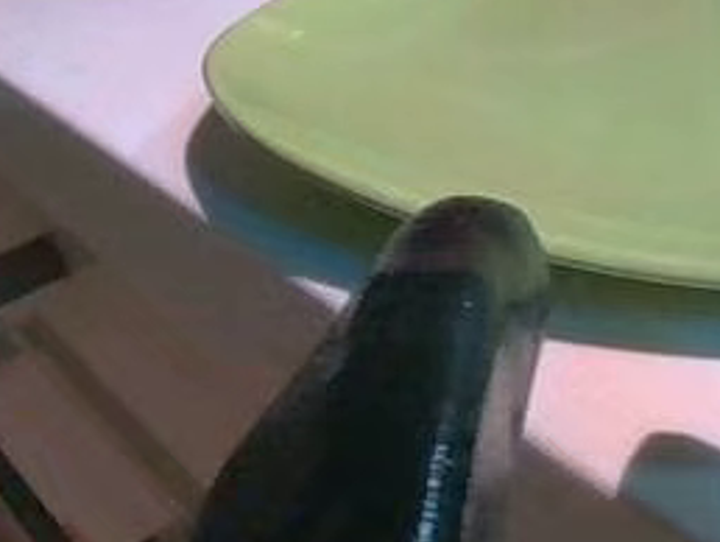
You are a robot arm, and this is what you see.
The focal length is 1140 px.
**How far away from the viewer does the white table at 43,4 sit in centimetres?**
31.2

**How far away from the viewer does pixel 662,115 sit in centimetres?**
20.0

**How far away from the viewer does pixel 579,88 sit in centimetres?**
22.3

**How far away from the viewer does pixel 623,43 sit in centimetres?**
22.3

**How far away from the viewer does pixel 199,208 sit in centimetres?**
19.8

